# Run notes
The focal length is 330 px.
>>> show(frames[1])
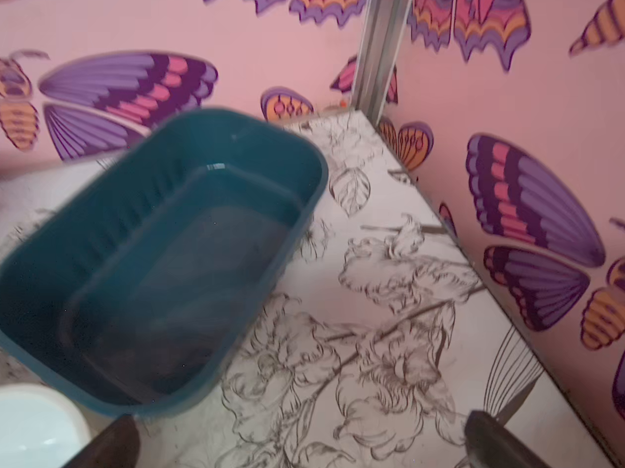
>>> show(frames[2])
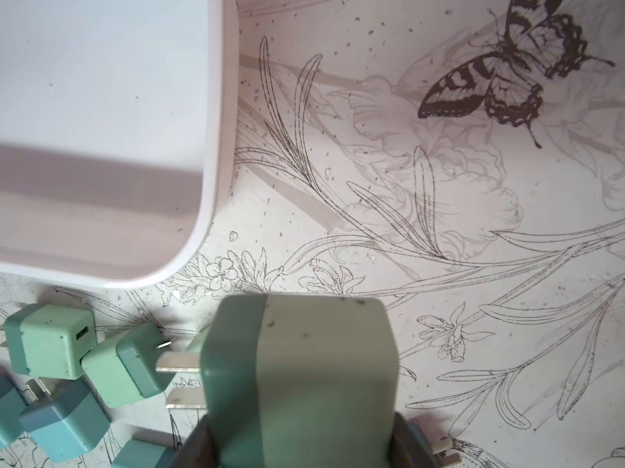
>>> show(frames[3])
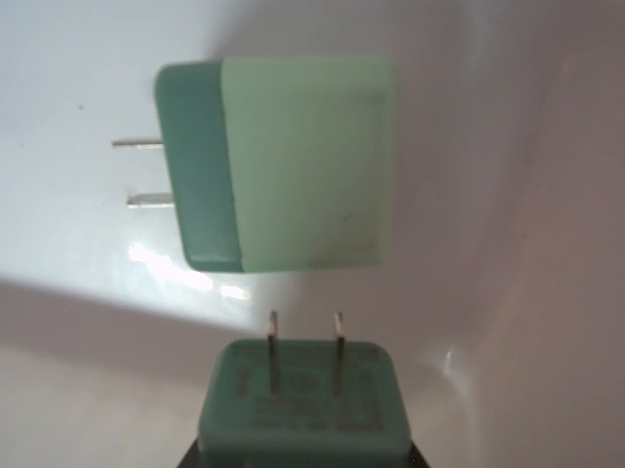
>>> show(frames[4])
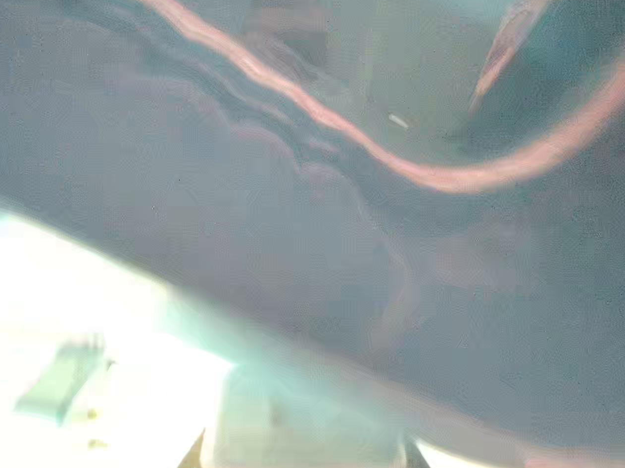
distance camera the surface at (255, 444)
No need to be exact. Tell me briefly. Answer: That's 0.06 m.
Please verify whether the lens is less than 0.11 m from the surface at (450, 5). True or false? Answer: true
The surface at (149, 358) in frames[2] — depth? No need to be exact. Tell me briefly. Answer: It's 0.21 m away.
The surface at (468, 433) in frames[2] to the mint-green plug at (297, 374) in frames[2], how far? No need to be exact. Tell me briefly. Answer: Somewhere around 0.22 m.
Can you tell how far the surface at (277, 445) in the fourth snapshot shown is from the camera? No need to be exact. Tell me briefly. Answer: The depth is 0.06 m.
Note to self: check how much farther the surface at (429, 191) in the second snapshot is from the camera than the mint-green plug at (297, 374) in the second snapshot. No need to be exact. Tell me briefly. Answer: Around 0.12 m, I think.
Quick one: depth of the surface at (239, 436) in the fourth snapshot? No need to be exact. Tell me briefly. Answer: Somewhere near 0.06 m.
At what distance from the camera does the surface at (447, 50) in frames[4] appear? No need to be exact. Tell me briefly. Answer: Somewhere near 0.08 m.
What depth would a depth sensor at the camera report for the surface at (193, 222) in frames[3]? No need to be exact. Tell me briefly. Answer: Its depth is about 0.07 m.
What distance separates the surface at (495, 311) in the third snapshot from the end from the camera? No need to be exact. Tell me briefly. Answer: Its depth is about 0.21 m.
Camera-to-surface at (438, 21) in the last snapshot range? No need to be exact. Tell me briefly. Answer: Roughly 0.08 m.
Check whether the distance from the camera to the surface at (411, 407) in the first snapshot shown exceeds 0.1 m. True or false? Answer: true
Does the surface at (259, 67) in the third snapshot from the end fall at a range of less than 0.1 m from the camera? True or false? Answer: false
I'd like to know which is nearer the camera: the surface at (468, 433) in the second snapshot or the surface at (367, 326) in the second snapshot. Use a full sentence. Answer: The nearer one is the surface at (367, 326) in the second snapshot.
